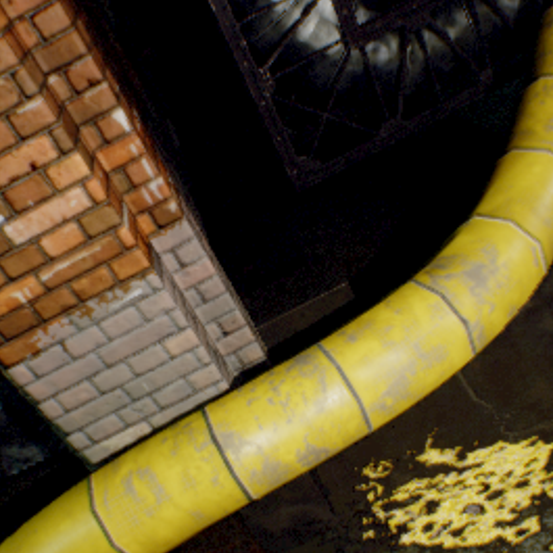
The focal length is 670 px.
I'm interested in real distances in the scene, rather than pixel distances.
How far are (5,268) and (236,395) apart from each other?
92 cm

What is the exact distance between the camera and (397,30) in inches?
159

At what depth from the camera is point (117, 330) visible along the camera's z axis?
2430mm

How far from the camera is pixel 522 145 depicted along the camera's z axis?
3024 mm

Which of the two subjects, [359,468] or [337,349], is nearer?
[337,349]

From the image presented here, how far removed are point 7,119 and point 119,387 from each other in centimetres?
104

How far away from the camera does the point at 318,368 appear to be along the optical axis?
2421 millimetres

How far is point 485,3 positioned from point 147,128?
2120mm

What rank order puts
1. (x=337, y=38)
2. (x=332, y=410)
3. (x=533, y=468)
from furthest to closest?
(x=337, y=38), (x=533, y=468), (x=332, y=410)

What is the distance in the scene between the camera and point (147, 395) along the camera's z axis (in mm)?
2575

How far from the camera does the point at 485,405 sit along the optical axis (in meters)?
3.09

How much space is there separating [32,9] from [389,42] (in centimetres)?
238

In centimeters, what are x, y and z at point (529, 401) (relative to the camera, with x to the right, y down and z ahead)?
(116, 59, 304)

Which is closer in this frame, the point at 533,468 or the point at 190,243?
the point at 190,243

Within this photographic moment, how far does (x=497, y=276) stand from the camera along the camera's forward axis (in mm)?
2612

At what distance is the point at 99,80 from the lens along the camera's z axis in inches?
91.7

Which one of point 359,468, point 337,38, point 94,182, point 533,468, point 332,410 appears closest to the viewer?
point 94,182

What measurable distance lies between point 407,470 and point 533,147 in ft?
5.09

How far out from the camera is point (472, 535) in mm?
2705

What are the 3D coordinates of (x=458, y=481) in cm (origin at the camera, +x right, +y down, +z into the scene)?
(80, 92, 291)

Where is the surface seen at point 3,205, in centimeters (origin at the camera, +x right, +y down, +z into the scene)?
(-88, -22, 215)

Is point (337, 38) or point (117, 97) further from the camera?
point (337, 38)

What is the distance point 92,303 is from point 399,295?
45.3 inches
